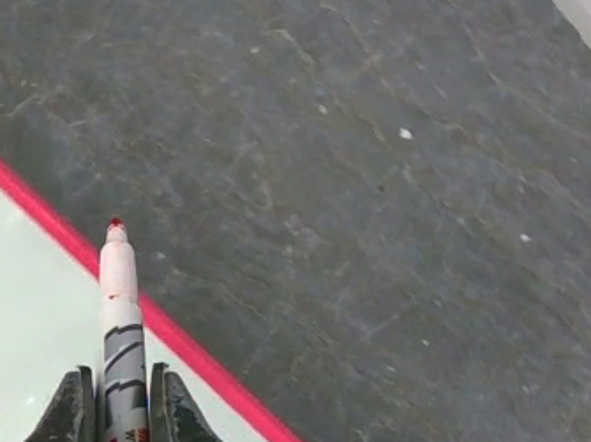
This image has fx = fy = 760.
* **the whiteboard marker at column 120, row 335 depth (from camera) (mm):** 149
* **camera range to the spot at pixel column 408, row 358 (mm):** 469
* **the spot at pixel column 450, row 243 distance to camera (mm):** 502
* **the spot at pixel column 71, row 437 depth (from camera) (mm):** 99
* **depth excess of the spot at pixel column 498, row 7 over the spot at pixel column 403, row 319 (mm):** 97
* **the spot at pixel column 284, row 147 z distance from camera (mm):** 499
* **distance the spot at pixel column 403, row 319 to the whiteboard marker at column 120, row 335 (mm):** 344
